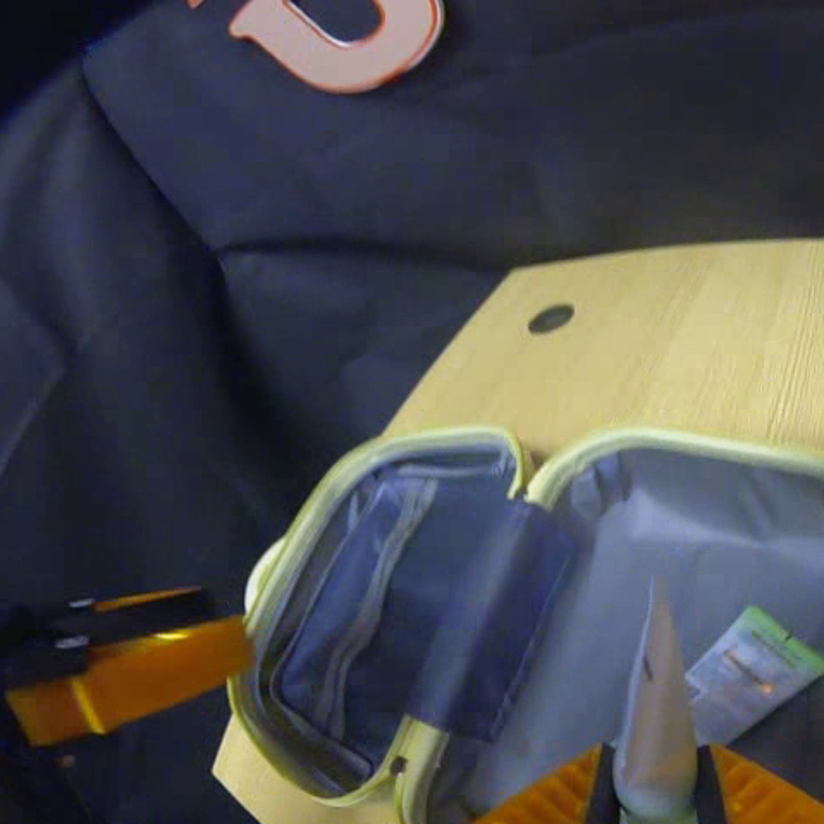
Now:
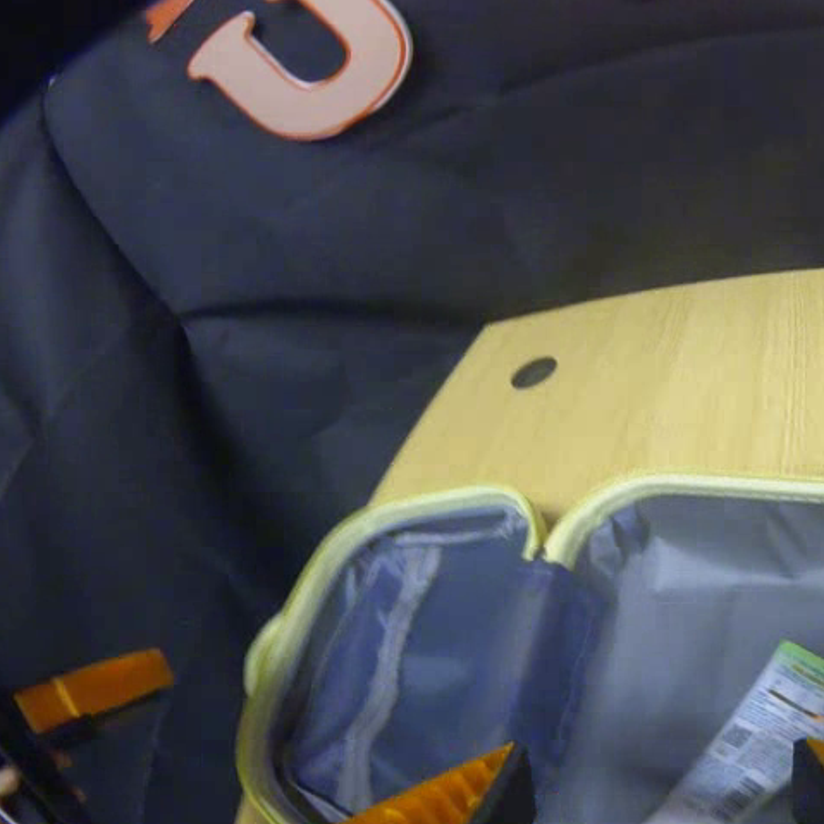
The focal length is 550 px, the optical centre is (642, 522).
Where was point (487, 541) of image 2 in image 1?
[481, 477]
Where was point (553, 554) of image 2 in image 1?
[533, 495]
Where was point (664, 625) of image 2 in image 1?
[635, 573]
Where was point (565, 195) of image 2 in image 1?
[593, 152]
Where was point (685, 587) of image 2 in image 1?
[659, 539]
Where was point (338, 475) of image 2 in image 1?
[359, 406]
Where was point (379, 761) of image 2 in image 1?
[355, 679]
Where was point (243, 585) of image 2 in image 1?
[260, 508]
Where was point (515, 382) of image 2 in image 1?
[531, 327]
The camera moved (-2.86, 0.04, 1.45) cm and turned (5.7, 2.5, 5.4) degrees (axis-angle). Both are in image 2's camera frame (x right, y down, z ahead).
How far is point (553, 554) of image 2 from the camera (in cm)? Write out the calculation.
Match in image 1: (533, 495)
Lens distortion: small
With the camera's turn undone = (533, 495) rotated by (-5.7, -2.5, -5.4) degrees = (508, 561)
Shift in x = 508 - 553 = -45 px
Pixels from centre = 508 - 642 = -134 px
Depth = (focal length * move right - pixels from centre * move ahead) / shift = (550 * (-2.86) - (-134) * 1.45) / (-45) = (-1573 - (-194.3)) / (-45) = -1378.7 / (-45) = 30.6 cm
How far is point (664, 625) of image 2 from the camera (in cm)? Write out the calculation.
Match in image 1: (635, 573)
Lens distortion: too large to triangulate
Estimated depth ≈ 32.2 cm
